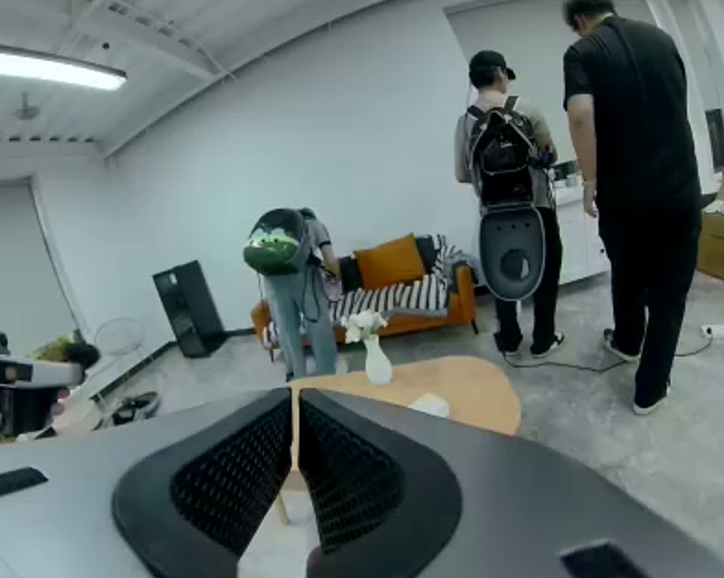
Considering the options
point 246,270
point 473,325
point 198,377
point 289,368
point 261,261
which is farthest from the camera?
point 246,270

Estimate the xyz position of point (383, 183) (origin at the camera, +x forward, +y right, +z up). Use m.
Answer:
(2.300, 0.202, 0.883)

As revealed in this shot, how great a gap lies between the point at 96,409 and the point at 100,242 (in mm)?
1801

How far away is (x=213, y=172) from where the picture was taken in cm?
232.9

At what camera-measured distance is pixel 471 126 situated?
1.284 m

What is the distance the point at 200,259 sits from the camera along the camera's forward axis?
2.649 meters

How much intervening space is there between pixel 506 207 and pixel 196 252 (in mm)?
2797

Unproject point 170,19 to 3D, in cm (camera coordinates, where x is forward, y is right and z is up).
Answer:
(116.8, -128.6, 197.9)

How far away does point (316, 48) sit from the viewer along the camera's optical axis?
1910 mm

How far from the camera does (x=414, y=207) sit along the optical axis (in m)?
2.345

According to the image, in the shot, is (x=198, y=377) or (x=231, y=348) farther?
(x=231, y=348)

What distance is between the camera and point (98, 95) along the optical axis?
4.675ft

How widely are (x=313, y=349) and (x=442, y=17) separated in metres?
2.862

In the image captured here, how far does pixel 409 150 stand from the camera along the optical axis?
2.196 metres

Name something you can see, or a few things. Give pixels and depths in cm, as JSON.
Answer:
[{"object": "vase", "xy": [379, 364], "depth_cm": 108.9}]

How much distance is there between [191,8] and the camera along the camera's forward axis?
116.7cm

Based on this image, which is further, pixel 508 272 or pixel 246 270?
pixel 246 270

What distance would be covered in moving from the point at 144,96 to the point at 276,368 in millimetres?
2969
